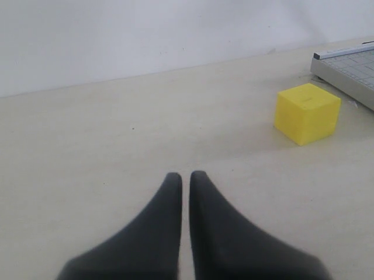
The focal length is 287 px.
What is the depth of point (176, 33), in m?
0.63
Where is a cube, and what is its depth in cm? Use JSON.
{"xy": [308, 113], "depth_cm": 37.6}
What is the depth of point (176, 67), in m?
0.67
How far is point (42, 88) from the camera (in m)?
0.63
